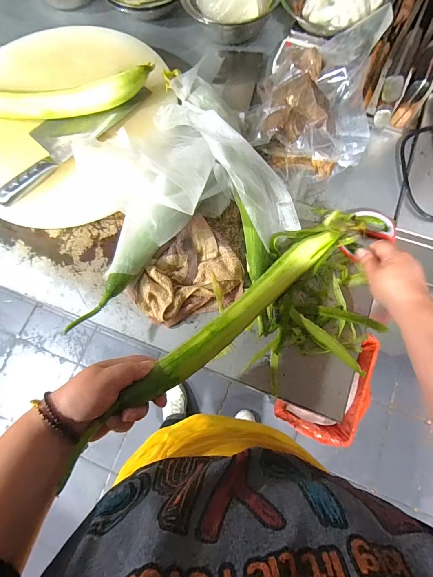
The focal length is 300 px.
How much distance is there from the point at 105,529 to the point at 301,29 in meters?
0.79

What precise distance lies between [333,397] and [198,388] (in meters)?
0.83

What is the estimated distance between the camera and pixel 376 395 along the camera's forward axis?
3.717 feet

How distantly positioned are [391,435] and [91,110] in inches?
51.54

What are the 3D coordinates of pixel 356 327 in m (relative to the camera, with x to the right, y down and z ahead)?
(0.209, 0.058, 0.457)

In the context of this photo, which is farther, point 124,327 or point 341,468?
point 341,468

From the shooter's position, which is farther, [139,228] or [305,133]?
[305,133]

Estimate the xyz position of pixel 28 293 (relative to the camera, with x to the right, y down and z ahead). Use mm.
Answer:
(-308, 8, 494)

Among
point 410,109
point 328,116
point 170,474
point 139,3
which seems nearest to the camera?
point 170,474

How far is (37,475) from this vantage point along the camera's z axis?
0.872 ft

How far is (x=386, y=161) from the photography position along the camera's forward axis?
552 millimetres

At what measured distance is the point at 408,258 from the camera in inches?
15.64

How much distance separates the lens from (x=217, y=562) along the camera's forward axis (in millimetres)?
182

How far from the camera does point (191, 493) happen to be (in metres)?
0.22

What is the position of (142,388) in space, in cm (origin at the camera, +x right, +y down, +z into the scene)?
(-7.9, 10.7, 32.1)

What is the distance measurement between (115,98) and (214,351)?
0.46m

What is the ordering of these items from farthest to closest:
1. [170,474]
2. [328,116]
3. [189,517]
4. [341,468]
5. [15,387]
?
[15,387] → [341,468] → [328,116] → [170,474] → [189,517]

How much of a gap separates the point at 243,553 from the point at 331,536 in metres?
0.06

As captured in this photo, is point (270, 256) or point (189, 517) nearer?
point (189, 517)

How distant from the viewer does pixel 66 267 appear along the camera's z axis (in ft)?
1.65

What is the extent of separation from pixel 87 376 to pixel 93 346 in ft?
3.46

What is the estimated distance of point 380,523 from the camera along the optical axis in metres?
0.21

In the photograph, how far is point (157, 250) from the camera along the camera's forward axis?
1.500ft
